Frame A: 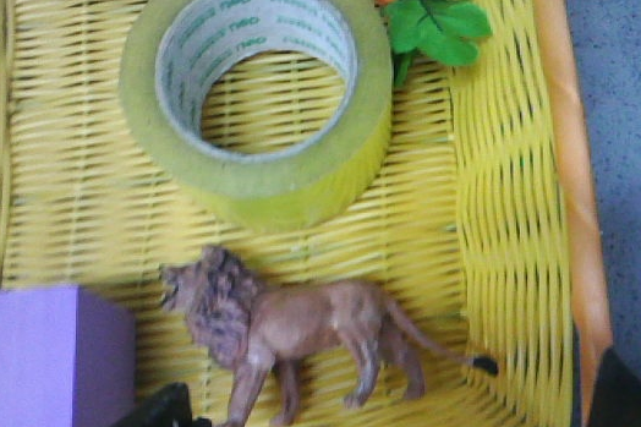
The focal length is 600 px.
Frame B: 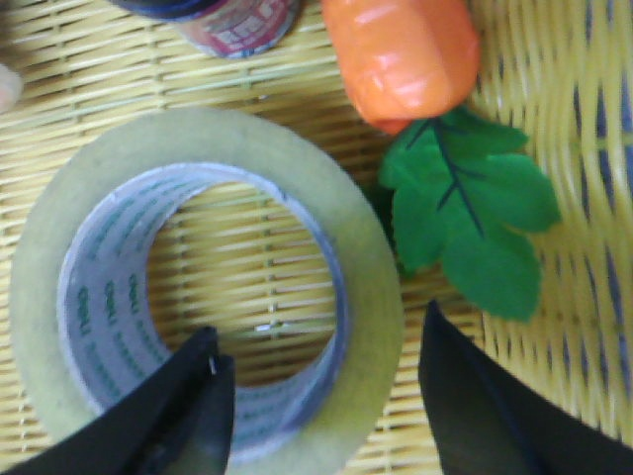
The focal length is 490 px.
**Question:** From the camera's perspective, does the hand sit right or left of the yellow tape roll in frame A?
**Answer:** Right

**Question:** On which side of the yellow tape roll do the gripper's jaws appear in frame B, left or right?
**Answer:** Right

